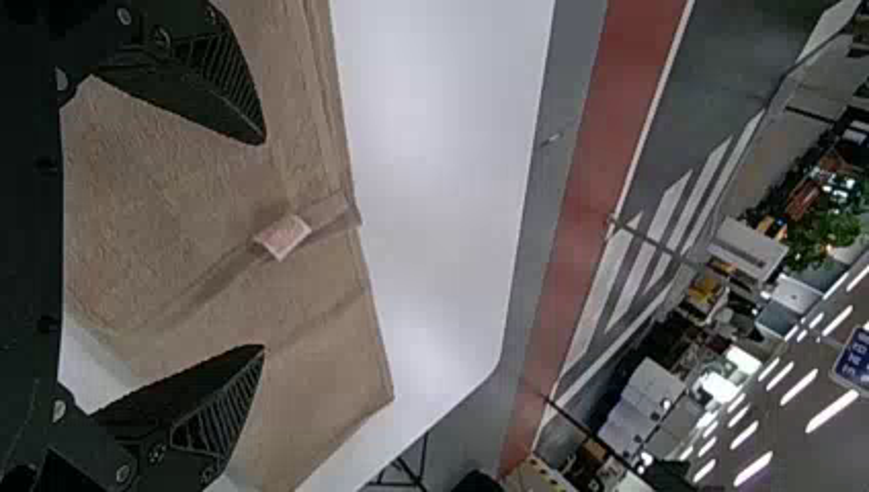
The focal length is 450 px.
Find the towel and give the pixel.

152,214

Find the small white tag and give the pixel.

283,236

